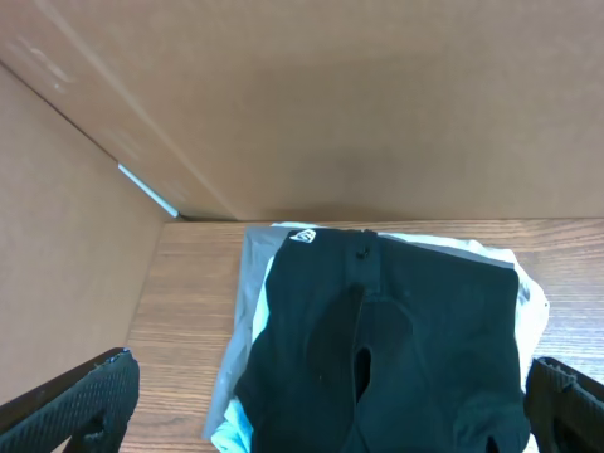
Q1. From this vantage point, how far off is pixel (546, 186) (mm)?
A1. 414 mm, roughly.

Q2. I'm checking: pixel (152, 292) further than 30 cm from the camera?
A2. Yep

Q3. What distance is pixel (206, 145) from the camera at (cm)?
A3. Looks like 42.6 cm.

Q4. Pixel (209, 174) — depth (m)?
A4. Maybe 0.482 m.

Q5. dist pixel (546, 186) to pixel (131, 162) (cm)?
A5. My estimate is 46.6 cm.

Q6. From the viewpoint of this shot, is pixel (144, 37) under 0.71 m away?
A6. Yep

